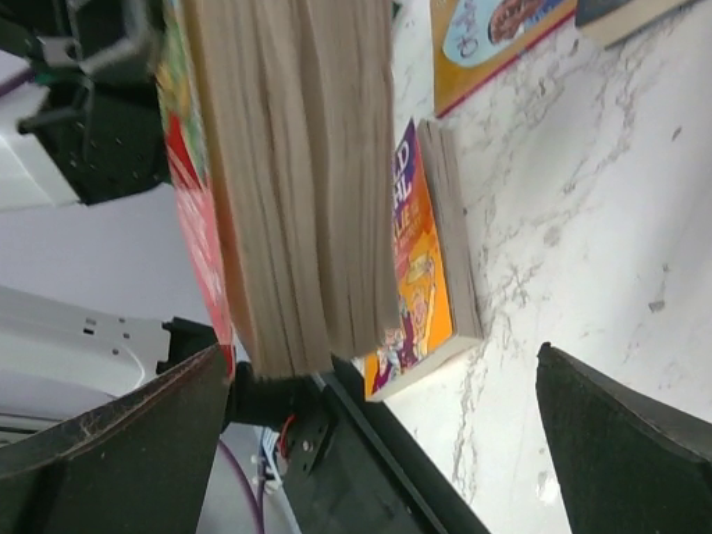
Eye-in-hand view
**How far do the fingertips need to slide left or right to match up with the tan book at (284, 32), in centimeters?**
1.7 centimeters left

**How far ahead of the fingertips is the tan book at (284, 32), measured along the gripper's pointing direction, in centimeters?**
roughly 1.8 centimeters

